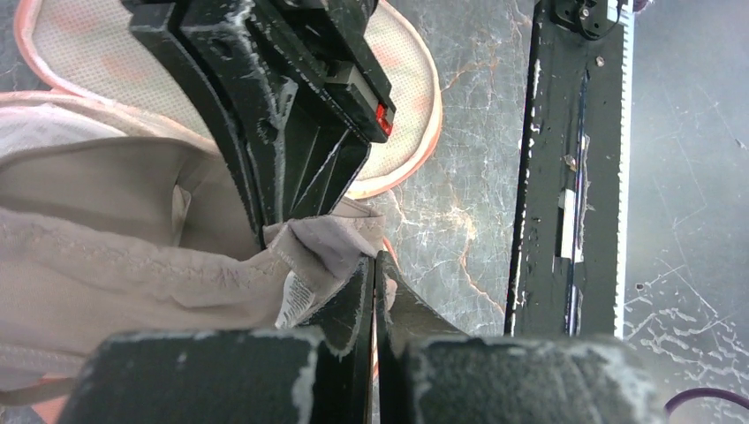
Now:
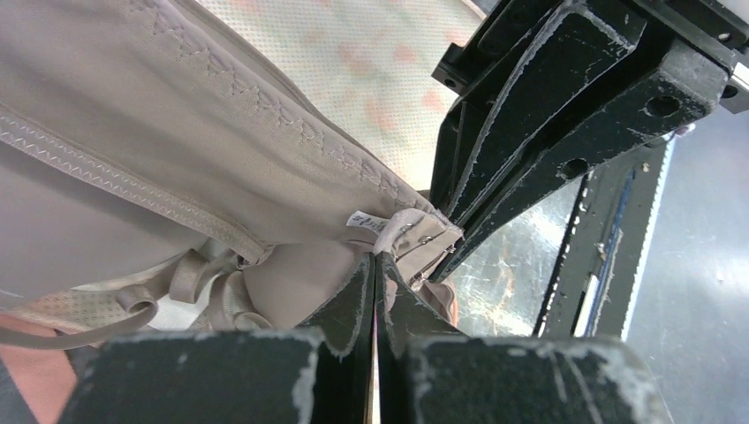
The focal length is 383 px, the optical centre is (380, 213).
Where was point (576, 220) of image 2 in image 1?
[530, 142]
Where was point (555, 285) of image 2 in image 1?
[523, 213]
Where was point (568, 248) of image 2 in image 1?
[528, 173]
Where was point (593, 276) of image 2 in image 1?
[568, 191]
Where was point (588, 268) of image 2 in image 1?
[560, 185]
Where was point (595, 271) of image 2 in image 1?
[569, 185]
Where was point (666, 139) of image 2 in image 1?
[620, 22]
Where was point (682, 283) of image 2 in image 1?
[685, 164]
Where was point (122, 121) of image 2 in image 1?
out of view
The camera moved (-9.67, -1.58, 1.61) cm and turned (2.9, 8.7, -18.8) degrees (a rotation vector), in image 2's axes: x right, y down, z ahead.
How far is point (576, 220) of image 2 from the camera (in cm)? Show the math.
Match in image 1: (530, 142)
Lens distortion: small
With the camera's turn undone = (530, 142) rotated by (-2.9, -8.7, 18.8) degrees = (477, 205)
Parallax in x = 477 − 576 = -99 px
Pixels from centre = 477 − 380 = 97 px
Depth = (focal length × move right − pixels from centre × move ahead) ÷ parallax = (383 × (-9.67) − 97 × 1.61) ÷ (-99) = (-3703.61 − 156.17) ÷ (-99) = -3859.78 ÷ (-99) = 39.0 cm
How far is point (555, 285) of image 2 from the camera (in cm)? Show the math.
Match in image 1: (523, 213)
Lens distortion: small
With the camera's turn undone = (523, 213) rotated by (-2.9, -8.7, 18.8) degrees = (451, 267)
Parallax in x = 451 − 555 = -104 px
Pixels from centre = 451 − 380 = 71 px
Depth = (focal length × move right − pixels from centre × move ahead) ÷ parallax = (383 × (-9.67) − 71 × 1.61) ÷ (-104) = (-3703.61 − 114.31) ÷ (-104) = -3817.92 ÷ (-104) = 36.7 cm
